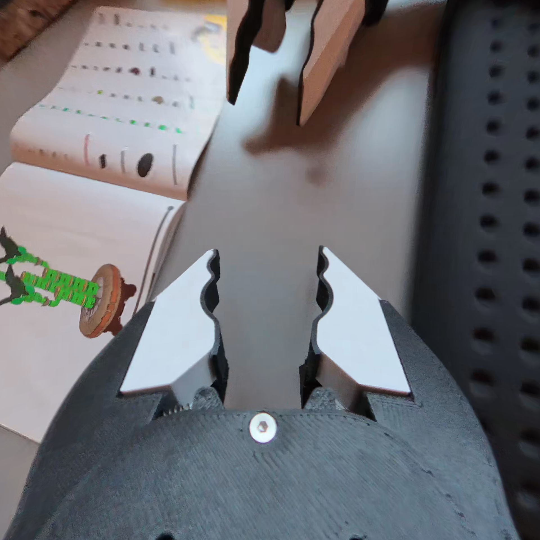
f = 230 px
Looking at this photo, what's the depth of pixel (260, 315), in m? Approximately 0.159 m
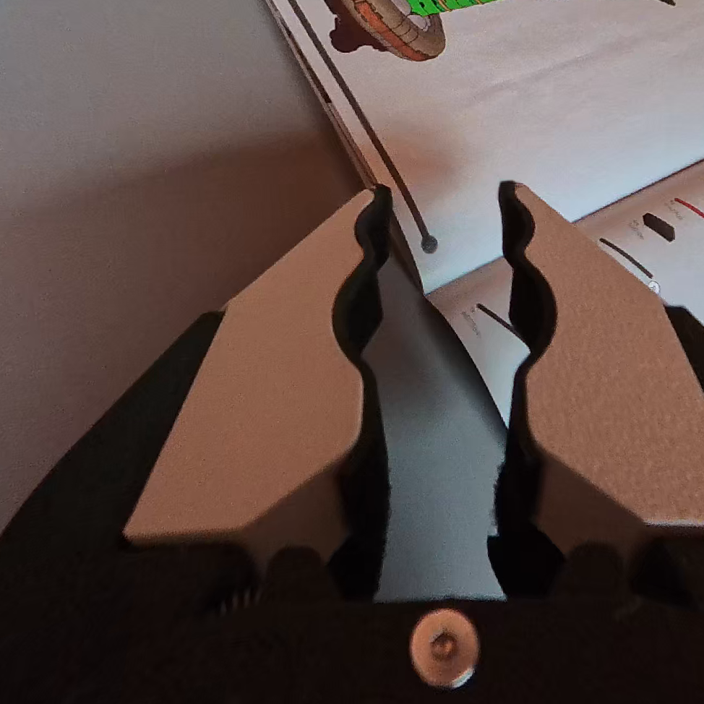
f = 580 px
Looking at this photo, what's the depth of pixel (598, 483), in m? Approximately 0.067 m
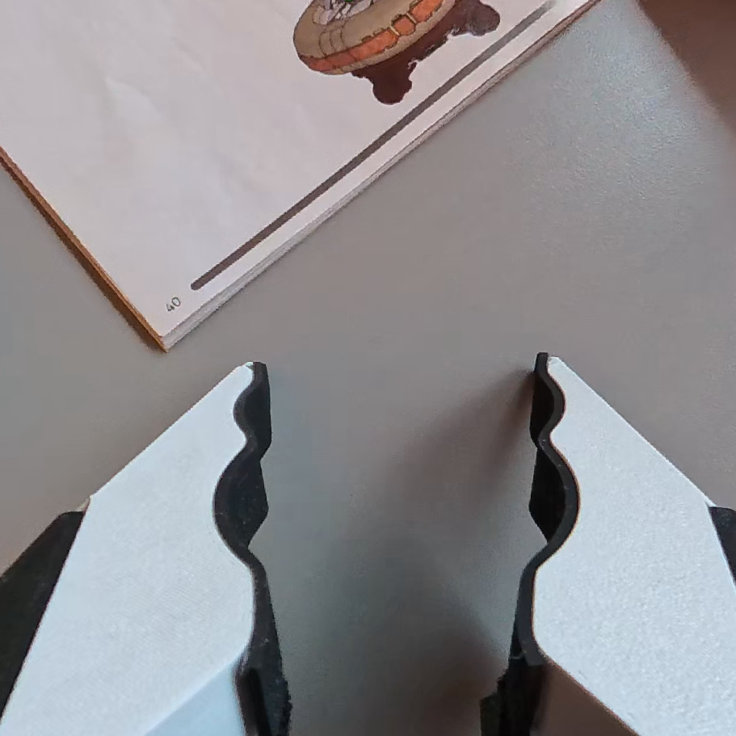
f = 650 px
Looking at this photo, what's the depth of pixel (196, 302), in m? Approximately 0.164 m
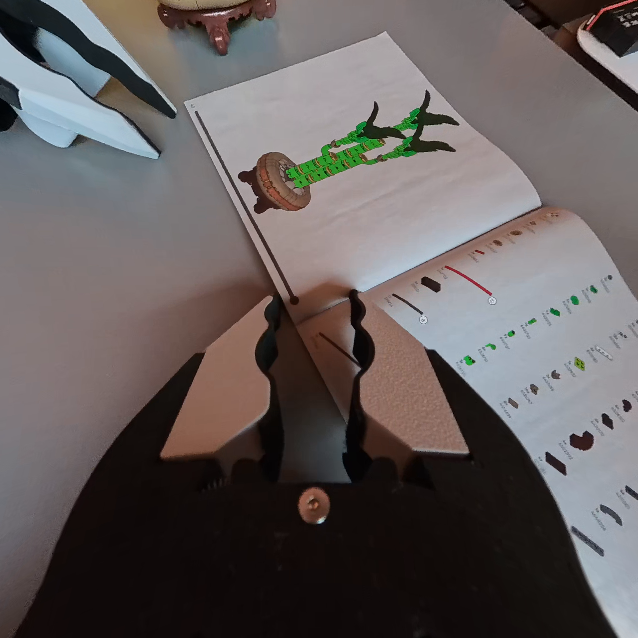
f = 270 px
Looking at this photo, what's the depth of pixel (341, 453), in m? Approximately 0.132 m
